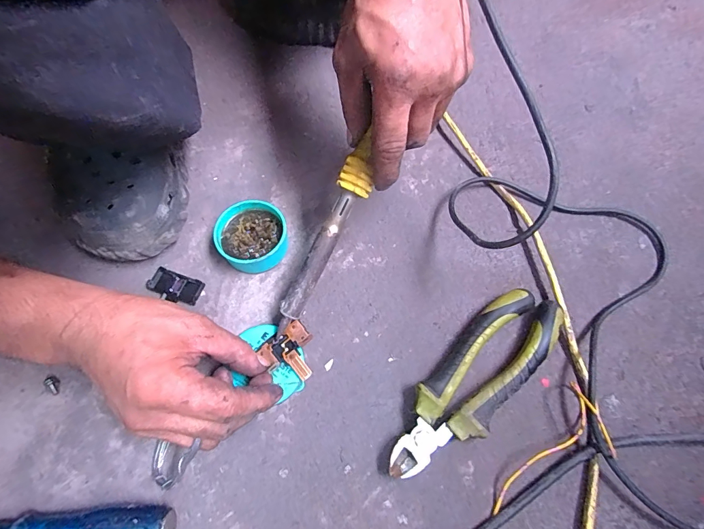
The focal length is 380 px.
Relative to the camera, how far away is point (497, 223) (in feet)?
1.200

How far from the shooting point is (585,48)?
449 mm

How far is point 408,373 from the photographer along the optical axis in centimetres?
31.1

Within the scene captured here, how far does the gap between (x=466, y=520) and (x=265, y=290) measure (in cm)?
23.3

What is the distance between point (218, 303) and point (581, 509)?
12.46 inches

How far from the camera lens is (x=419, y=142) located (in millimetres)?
279

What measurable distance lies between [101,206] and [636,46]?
1.952 ft

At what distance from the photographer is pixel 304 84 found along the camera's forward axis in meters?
0.433

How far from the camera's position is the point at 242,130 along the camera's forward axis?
0.408 m

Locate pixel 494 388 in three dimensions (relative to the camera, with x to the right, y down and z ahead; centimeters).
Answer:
(10.6, 9.3, 28.6)

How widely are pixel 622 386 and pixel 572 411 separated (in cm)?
5.0

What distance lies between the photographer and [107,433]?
0.295 meters

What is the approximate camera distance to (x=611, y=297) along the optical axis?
334 millimetres

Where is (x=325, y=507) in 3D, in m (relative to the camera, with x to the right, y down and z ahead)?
(-0.019, 0.175, 0.277)

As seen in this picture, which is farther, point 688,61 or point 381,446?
point 688,61

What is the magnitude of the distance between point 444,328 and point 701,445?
8.10 inches

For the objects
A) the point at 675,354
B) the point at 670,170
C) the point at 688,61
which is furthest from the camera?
the point at 688,61

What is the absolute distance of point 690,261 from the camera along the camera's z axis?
34.9 cm

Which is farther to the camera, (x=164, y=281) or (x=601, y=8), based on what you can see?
(x=601, y=8)

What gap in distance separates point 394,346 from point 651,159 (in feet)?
1.086

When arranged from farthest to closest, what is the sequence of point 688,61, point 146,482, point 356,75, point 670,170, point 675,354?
point 688,61
point 670,170
point 675,354
point 146,482
point 356,75

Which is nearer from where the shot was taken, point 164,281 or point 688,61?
point 164,281

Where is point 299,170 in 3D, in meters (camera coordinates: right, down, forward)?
(-0.053, -0.095, 0.388)
